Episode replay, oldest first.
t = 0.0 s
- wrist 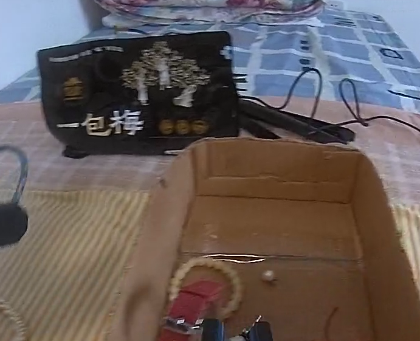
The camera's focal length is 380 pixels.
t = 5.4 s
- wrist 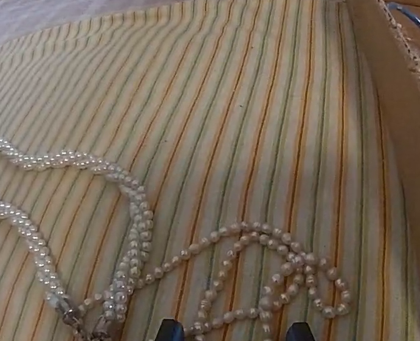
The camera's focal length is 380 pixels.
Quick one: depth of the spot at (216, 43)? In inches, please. About 8.9 inches
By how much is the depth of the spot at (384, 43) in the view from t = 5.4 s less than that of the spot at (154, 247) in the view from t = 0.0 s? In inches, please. 5.2 inches
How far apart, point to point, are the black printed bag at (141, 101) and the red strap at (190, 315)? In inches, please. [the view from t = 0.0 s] About 11.2 inches
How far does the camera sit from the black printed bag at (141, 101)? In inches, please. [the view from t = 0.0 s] About 16.5 inches
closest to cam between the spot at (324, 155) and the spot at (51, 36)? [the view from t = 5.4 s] The spot at (324, 155)
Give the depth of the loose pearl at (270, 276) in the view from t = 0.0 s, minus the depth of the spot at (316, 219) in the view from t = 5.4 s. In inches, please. 5.5 inches
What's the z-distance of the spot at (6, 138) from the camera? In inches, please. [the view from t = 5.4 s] About 8.1 inches
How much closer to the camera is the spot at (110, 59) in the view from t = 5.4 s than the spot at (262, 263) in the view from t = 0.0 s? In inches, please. 2.3 inches
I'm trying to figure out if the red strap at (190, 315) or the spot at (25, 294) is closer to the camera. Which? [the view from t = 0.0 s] The red strap at (190, 315)
